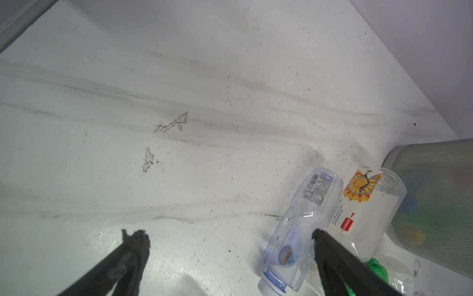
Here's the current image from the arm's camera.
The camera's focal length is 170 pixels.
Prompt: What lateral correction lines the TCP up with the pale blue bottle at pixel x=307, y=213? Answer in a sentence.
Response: The off-center distance of the pale blue bottle at pixel x=307, y=213 from the gripper centerline is 0.102 metres right.

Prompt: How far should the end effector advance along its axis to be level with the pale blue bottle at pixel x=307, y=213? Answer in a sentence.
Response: The pale blue bottle at pixel x=307, y=213 lies ahead of the gripper tips, along the gripper axis, by 0.101 metres.

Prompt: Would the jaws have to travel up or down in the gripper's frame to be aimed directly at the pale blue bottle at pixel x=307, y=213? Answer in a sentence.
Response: In gripper coordinates, the vertical direction toward the pale blue bottle at pixel x=307, y=213 is down.

